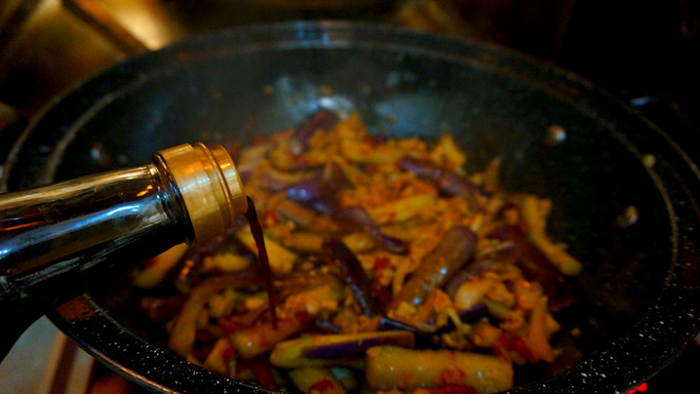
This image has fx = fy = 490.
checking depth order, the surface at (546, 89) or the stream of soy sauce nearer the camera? The stream of soy sauce is closer to the camera.
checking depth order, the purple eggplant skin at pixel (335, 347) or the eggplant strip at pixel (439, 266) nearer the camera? The purple eggplant skin is closer to the camera.
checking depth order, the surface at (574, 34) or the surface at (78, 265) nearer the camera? The surface at (78, 265) is closer to the camera.
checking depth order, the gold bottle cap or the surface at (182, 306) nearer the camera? The gold bottle cap is closer to the camera.
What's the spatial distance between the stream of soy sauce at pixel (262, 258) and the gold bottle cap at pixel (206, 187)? Straight line: 2.8 inches.
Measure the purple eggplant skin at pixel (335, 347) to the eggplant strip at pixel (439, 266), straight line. About 2.9 inches.
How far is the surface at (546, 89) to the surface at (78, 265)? 10.7 inches
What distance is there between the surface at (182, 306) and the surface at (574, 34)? 12.9 inches or so.
